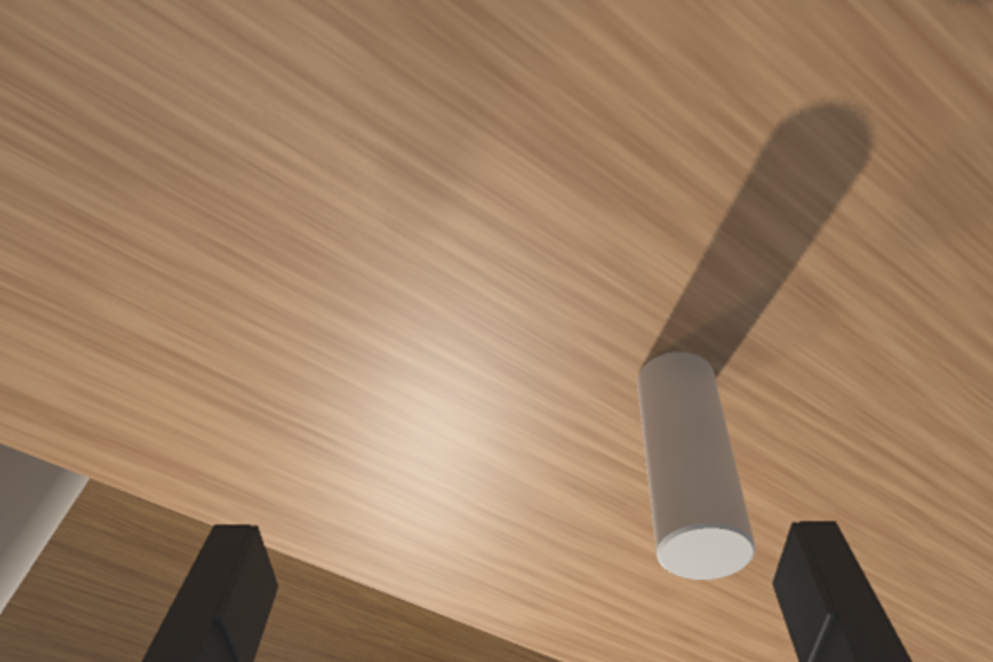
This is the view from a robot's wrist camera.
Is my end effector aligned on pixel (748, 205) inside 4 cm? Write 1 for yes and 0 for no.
0
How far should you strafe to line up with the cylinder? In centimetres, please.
4.0 right
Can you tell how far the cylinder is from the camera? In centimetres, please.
16.8
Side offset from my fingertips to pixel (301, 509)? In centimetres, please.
8.3 left
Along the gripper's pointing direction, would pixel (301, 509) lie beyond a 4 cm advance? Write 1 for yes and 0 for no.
1
